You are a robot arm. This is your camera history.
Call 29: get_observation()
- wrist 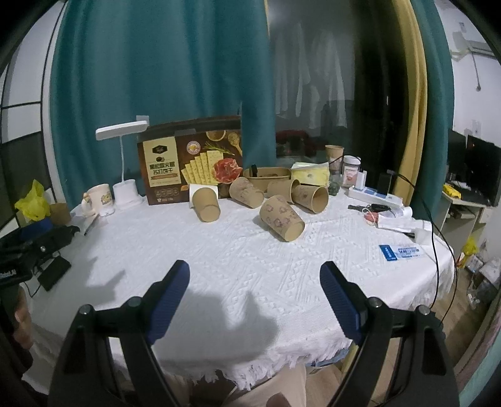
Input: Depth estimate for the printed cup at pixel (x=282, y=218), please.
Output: It's about 383 millimetres away.
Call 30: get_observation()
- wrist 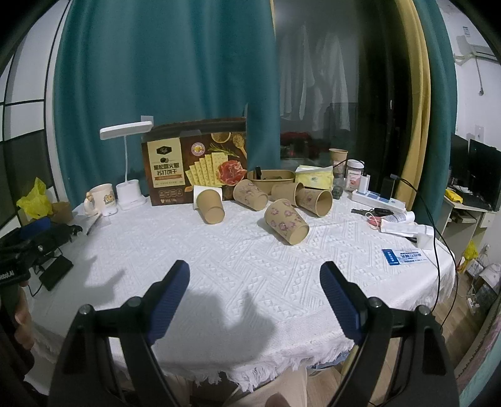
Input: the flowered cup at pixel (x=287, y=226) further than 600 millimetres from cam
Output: Nope
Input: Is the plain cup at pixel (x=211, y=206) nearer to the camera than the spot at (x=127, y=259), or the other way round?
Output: Going with the spot at (x=127, y=259).
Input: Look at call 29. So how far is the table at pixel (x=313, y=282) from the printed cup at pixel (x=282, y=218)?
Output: 143 millimetres or so.
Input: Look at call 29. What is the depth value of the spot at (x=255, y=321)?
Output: About 233 millimetres.
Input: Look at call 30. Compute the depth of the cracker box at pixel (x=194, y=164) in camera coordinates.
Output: 551 millimetres.
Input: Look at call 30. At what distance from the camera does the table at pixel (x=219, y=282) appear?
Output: It's 309 millimetres away.
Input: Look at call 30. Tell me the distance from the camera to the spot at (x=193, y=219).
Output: Estimated at 510 millimetres.
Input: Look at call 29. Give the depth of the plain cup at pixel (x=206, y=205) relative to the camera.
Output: Roughly 464 millimetres from the viewpoint.
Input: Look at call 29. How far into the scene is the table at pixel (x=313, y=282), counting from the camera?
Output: Its depth is about 293 millimetres.
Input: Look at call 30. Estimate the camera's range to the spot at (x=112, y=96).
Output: It's about 470 millimetres away.
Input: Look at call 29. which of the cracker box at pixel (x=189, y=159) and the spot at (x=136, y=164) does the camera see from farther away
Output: The spot at (x=136, y=164).
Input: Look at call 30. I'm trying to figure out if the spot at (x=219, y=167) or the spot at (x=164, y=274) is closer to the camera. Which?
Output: The spot at (x=164, y=274) is in front.
